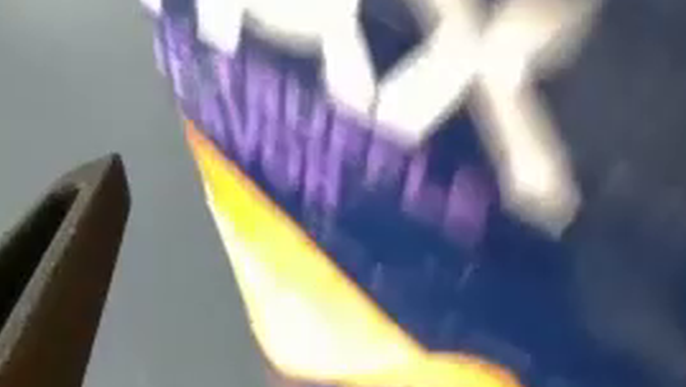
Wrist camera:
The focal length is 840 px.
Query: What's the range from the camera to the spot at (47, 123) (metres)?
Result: About 0.253 m.
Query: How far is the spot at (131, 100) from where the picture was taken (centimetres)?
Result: Roughly 25.7 cm from the viewpoint.
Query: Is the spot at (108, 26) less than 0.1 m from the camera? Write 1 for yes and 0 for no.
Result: 0
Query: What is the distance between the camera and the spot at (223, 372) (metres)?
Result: The depth is 0.198 m.
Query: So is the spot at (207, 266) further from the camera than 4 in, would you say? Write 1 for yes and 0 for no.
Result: 1
